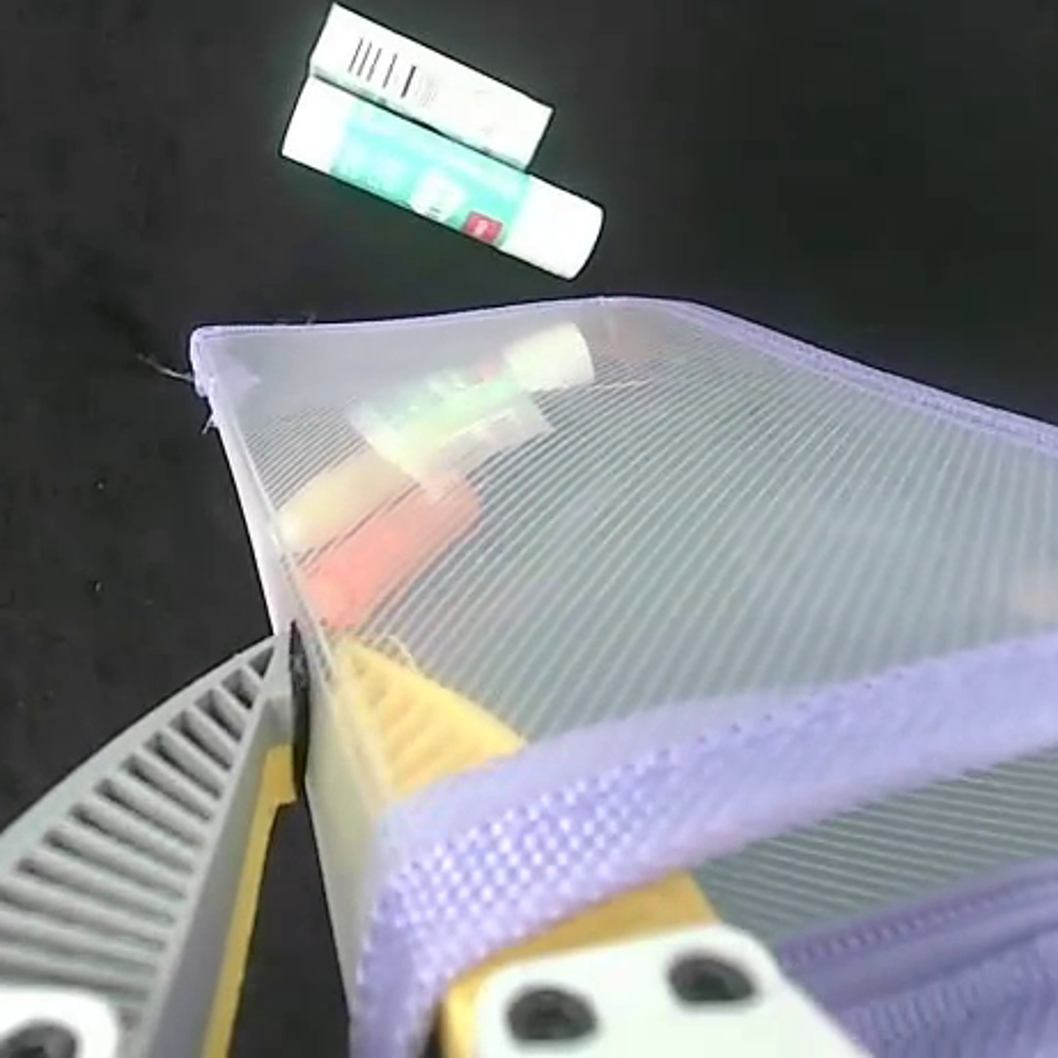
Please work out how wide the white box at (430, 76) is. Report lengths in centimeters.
It's about 1.9 cm across.

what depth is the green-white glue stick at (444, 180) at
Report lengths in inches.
It's about 11.3 in away.

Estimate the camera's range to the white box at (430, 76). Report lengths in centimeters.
Approximately 28.2 cm.

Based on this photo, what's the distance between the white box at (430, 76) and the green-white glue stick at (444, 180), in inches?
Close to 1.1 in.

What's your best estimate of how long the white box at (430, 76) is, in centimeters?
Best guess, 6.5 cm.

